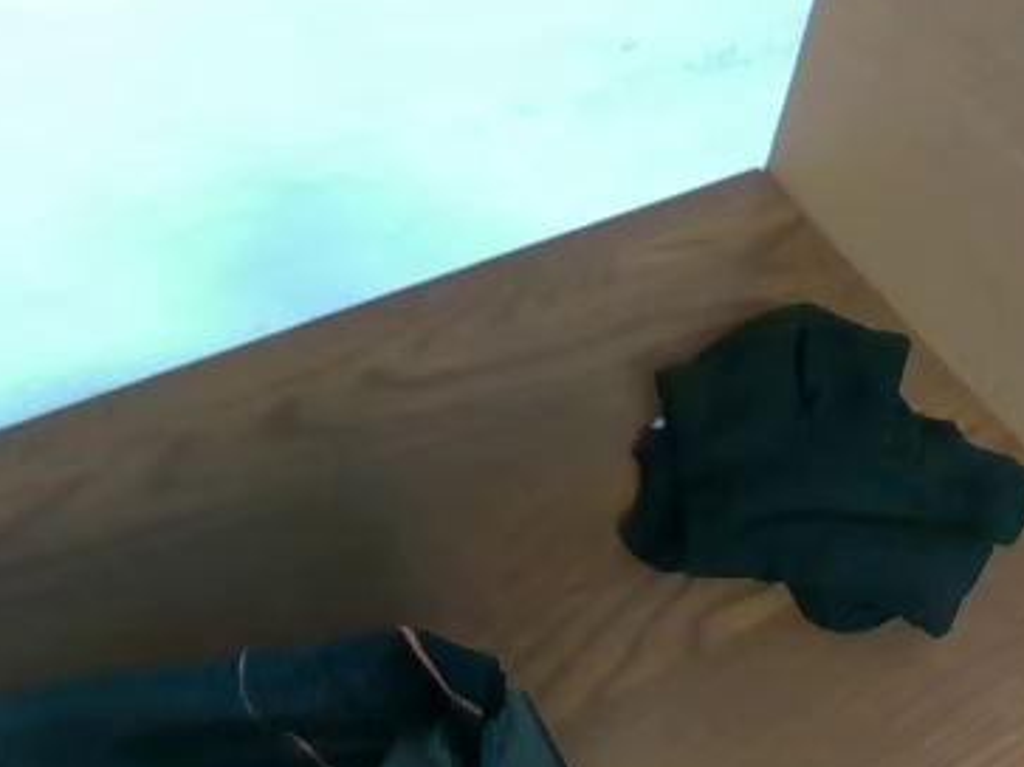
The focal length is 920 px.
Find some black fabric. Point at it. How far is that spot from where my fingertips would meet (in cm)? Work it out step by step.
Where the fingertips would meet: at (463, 762), depth: about 9.5 cm
Black fabric: at (822, 492), depth: about 53.7 cm
Forward = object depth - fingertip depth = 53.7 - 9.5 = 44.2 cm
Right of the fingertips: about 21.0 cm
Down from the fingertips: about 0.4 cm
Straight-line distance = sqrt(forward^2 + right^2 + down^2) = sqrt(44.2^2 + 21.0^2 + 0.4^2) = 48.9 cm
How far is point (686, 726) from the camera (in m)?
0.526
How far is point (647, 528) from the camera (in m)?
0.584
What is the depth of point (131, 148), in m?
0.538
